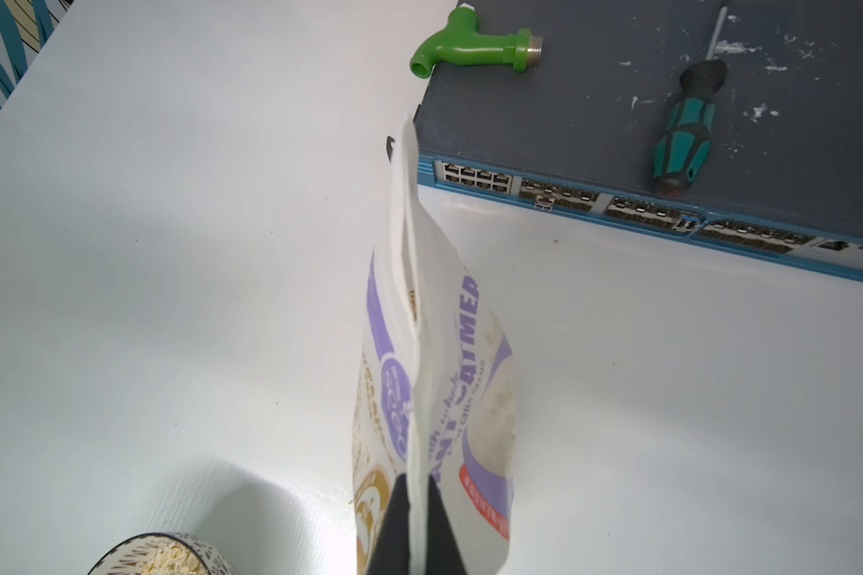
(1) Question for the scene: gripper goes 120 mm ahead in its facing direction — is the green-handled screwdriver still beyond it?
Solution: Yep.
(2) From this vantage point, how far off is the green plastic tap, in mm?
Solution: 278
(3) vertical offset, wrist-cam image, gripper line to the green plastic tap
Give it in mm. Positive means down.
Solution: -131
